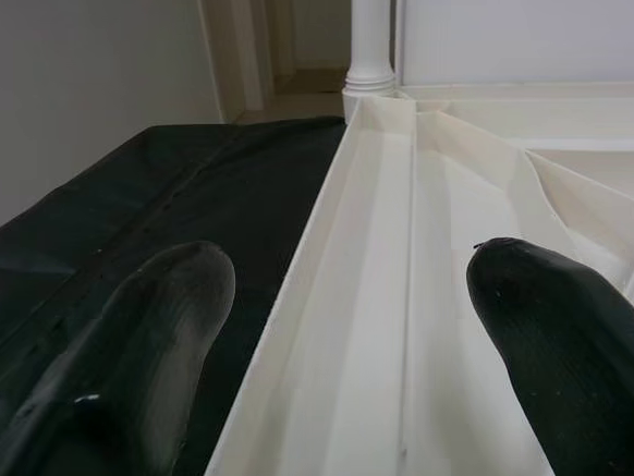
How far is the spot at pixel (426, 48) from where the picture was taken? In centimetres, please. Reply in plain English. Along the camera's viewing axis, the spot at pixel (426, 48) is 42.8 centimetres out.
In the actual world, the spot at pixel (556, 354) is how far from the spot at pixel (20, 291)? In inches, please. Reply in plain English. The actual distance between the spot at pixel (556, 354) and the spot at pixel (20, 291) is close to 11.6 inches.
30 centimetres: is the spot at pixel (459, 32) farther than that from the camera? yes
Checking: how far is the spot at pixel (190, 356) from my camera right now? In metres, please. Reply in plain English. From the lens, the spot at pixel (190, 356) is about 0.077 metres away.
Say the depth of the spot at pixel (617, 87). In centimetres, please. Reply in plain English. The spot at pixel (617, 87) sits 39.6 centimetres from the camera.
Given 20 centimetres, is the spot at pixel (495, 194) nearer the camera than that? no
